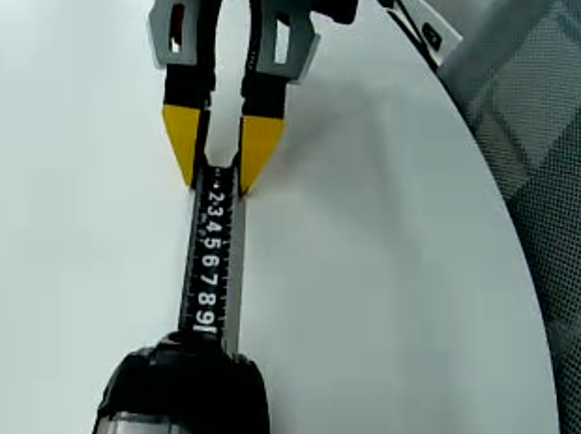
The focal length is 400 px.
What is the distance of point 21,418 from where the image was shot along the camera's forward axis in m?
0.131

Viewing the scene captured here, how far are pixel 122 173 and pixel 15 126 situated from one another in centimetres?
11.7

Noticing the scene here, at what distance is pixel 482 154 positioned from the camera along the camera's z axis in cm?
33.8

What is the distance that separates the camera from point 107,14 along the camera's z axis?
1.284 ft

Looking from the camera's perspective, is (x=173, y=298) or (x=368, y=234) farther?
(x=368, y=234)

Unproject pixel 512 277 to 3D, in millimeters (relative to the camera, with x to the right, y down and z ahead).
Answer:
(148, 31, 230)

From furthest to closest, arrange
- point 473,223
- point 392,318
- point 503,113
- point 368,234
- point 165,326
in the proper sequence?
point 503,113 → point 473,223 → point 368,234 → point 392,318 → point 165,326

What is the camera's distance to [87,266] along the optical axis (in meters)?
0.186

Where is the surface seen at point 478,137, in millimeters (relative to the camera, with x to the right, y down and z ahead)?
(185, -81, 350)

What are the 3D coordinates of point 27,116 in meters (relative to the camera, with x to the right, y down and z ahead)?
(-0.200, -0.089, 0.259)

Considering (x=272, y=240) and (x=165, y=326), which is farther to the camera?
(x=272, y=240)

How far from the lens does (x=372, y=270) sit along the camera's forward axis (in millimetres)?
213

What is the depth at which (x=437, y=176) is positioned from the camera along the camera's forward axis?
273 millimetres

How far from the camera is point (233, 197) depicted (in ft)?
0.716

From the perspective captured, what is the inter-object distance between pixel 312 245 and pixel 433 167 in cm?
12.6

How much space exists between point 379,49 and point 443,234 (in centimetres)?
23.8

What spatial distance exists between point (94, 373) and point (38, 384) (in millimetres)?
29

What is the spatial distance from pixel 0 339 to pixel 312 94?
0.898 feet

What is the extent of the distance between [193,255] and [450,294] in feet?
0.474

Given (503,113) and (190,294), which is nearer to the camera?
(190,294)

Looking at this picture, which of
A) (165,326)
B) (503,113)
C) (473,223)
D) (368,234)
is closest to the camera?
(165,326)

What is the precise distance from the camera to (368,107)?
311mm

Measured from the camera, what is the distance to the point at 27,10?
41.8 centimetres
